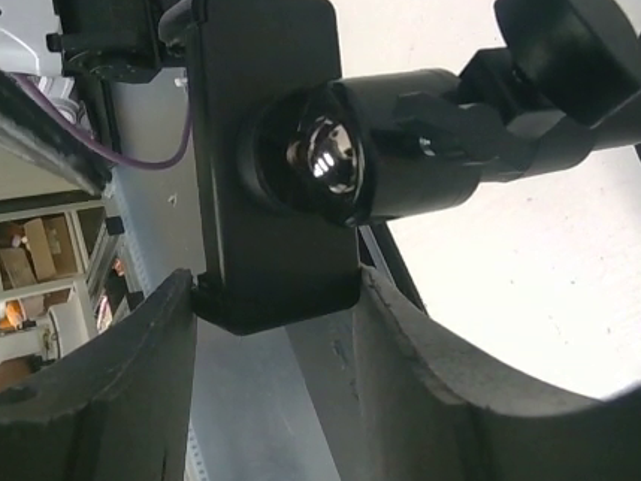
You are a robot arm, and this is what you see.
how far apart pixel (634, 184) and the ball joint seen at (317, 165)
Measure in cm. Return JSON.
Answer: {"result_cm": 18.5}
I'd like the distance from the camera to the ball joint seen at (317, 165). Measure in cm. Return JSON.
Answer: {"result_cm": 11.0}
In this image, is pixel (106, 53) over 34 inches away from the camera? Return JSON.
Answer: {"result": false}
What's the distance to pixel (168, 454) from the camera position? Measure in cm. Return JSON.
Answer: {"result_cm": 9.8}
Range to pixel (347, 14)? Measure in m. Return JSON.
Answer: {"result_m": 0.368}
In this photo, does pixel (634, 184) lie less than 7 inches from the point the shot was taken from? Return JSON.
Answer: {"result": false}
